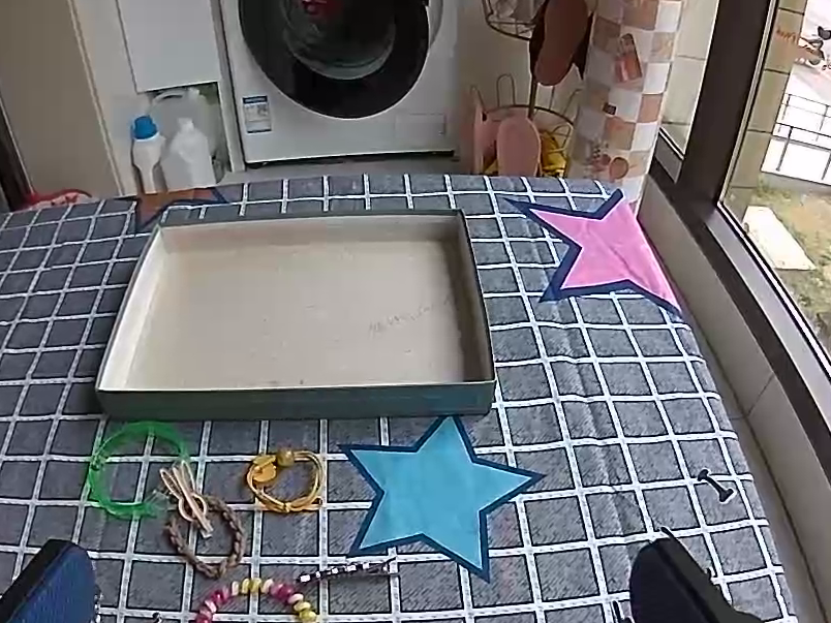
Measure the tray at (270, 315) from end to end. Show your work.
Physical size ≈ 30.4 cm
Endpoints: (117, 320), (483, 313)
Size in the image = sqrt((483 - 117)^2 + (320 - 313)^2) = 366 px
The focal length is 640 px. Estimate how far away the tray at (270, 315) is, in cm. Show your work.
Distance from the camera = focal length * physical size / size in the image = 640 * 30.4 / 366 = 53.2 cm
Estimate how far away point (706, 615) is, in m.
0.080
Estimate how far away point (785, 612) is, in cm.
32.8
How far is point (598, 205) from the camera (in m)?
0.626
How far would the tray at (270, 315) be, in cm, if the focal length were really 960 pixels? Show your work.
Distance from the camera = focal length * physical size / size in the image = 960 * 30.4 / 366 = 79.7 cm
